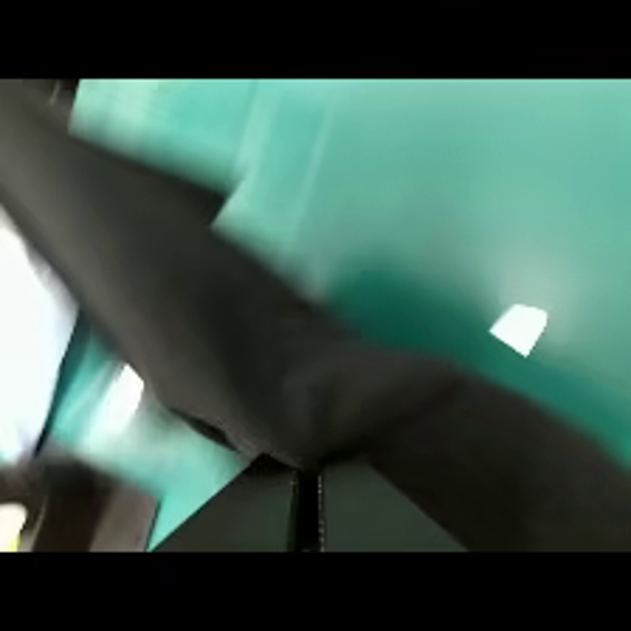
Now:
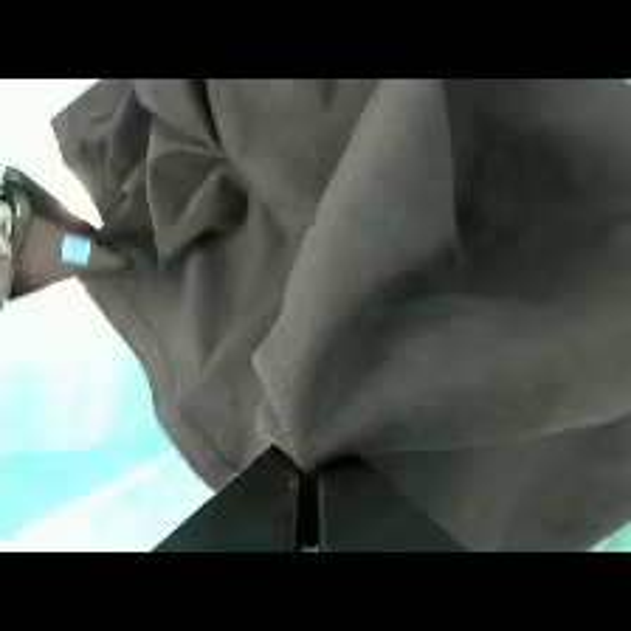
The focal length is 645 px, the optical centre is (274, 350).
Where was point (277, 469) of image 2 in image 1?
on the gripper
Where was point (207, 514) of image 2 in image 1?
on the gripper
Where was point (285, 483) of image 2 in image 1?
on the gripper
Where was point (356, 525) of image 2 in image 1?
on the gripper
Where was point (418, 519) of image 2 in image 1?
on the gripper
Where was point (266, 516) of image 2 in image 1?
on the gripper
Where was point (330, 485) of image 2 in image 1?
on the gripper
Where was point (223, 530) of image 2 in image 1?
on the gripper
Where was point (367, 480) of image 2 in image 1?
on the gripper
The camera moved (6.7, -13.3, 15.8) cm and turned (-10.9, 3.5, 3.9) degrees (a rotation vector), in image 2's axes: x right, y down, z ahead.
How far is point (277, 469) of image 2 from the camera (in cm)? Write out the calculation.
Same point in image 1: it moves with the camera, so can't triangulate
Depth ~ 13.6 cm
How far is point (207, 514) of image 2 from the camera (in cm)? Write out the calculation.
Same point in image 1: it moves with the camera, so can't triangulate
Depth ~ 11.6 cm
